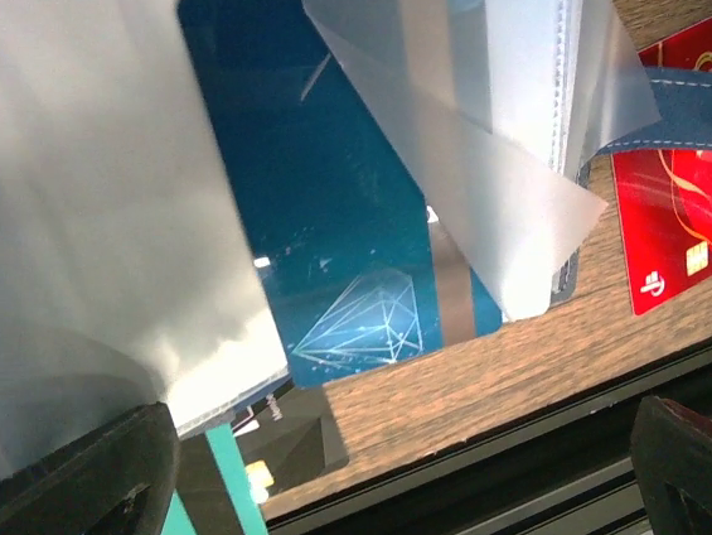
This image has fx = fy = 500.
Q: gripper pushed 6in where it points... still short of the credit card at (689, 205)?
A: no
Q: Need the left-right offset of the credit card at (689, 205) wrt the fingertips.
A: 3.5in right or so.
